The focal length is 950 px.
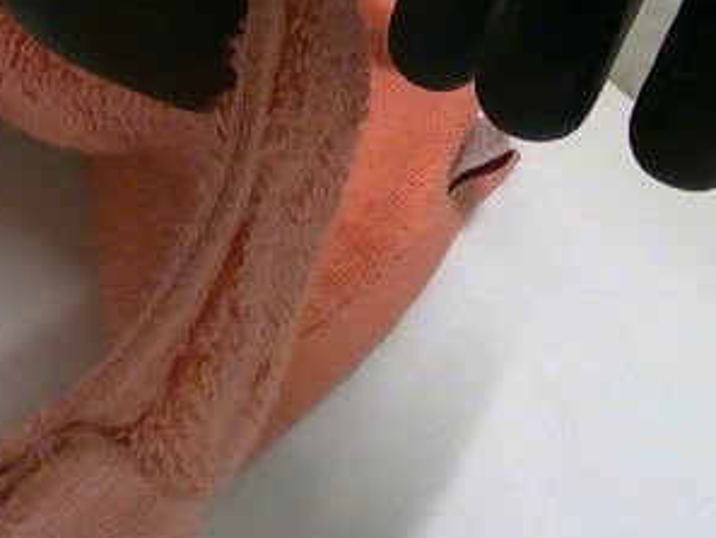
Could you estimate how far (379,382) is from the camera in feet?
0.90

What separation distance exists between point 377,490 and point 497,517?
0.04 m

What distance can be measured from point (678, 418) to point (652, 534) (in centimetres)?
6.8

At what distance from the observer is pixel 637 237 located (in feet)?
1.47

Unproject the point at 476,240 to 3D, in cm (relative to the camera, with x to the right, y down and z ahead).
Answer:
(4.5, -1.1, 35.9)

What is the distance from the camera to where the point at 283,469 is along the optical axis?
0.23 meters

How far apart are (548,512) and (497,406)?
0.115ft

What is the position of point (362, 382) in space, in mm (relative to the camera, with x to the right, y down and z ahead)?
(2, 31, 271)

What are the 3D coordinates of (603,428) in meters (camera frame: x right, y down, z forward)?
(0.082, 0.052, 0.320)

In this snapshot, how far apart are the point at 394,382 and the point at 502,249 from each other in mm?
105

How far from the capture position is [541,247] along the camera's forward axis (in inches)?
15.16

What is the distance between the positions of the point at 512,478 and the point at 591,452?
0.139ft

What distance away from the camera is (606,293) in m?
0.39

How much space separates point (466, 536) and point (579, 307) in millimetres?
137

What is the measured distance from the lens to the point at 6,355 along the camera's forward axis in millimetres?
212

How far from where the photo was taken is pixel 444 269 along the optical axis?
0.33 metres

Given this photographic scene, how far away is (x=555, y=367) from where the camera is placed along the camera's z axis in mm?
329

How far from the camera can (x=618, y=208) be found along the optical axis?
46.2 cm
